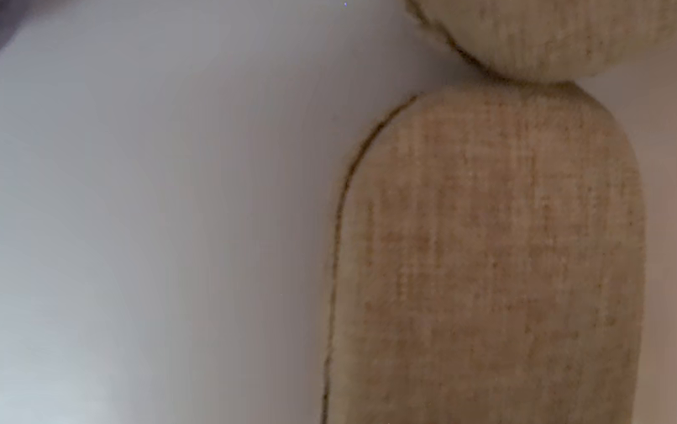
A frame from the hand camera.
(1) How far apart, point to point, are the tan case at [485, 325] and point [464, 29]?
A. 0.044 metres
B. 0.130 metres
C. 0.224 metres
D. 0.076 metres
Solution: A. 0.044 metres
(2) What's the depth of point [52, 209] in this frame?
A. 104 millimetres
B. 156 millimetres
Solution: A. 104 millimetres
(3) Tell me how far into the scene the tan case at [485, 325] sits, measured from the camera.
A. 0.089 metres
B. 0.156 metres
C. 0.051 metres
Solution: A. 0.089 metres
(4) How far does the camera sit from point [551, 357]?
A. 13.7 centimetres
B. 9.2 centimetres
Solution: B. 9.2 centimetres
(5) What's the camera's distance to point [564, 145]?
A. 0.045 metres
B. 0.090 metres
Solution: B. 0.090 metres
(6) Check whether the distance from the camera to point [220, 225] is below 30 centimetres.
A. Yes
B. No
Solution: A. Yes
